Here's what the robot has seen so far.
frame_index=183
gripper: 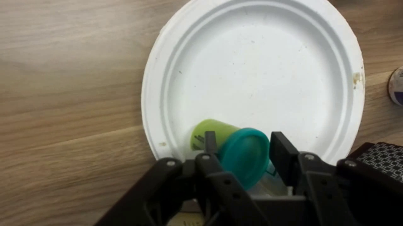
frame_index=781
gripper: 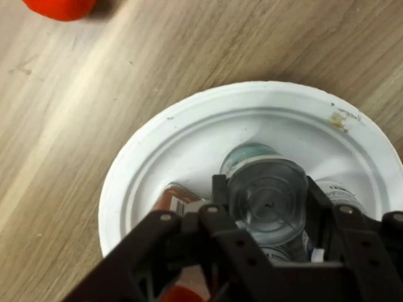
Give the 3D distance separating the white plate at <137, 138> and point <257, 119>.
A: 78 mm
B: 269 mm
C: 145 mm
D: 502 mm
A
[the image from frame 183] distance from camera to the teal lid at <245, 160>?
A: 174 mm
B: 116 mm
A
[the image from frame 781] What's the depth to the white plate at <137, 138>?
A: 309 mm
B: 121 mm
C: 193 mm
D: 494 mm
C
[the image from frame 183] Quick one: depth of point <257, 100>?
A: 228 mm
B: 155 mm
A
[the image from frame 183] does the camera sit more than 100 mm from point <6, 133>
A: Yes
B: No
A
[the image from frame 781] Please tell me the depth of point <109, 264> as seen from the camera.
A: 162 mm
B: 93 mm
B
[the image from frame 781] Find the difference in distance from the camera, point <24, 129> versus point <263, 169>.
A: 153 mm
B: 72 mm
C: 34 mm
B
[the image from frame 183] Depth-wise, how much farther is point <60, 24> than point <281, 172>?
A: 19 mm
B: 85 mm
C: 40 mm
C
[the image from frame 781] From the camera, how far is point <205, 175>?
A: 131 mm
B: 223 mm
B
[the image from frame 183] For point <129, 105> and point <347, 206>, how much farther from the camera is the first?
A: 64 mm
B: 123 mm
B
